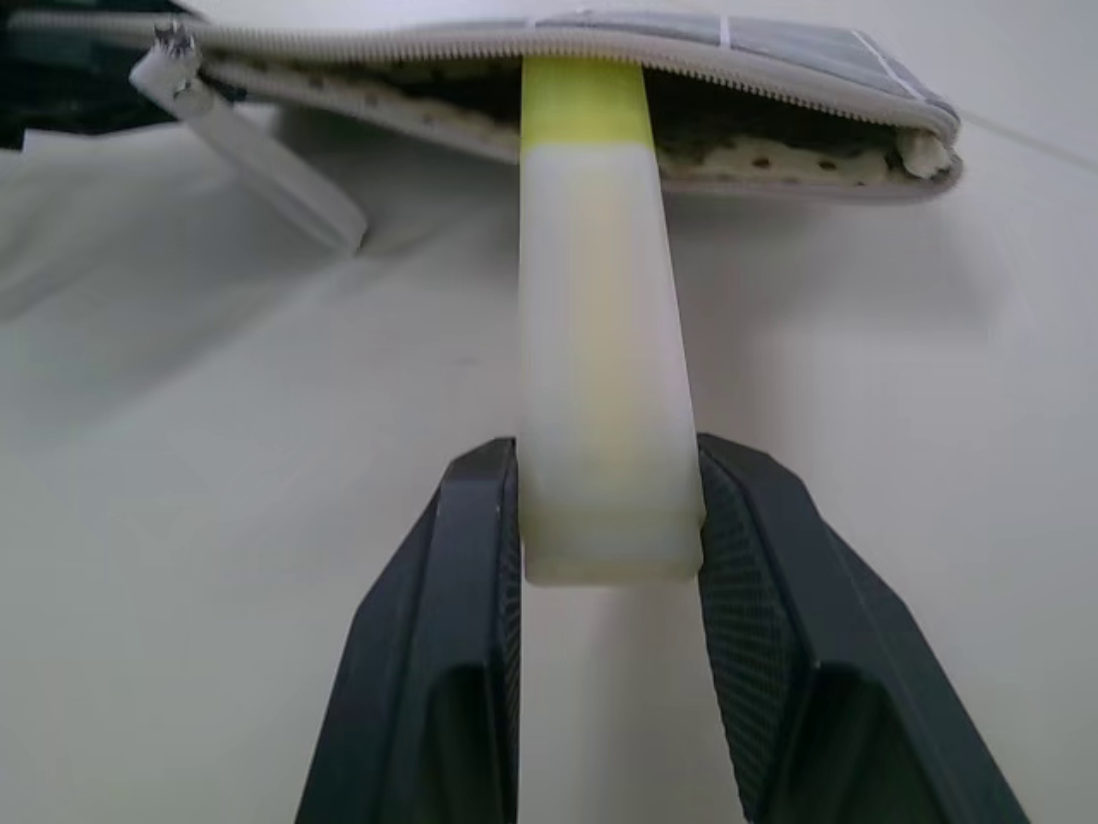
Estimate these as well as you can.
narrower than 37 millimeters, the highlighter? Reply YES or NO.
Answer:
YES
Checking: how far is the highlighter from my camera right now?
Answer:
90 millimeters
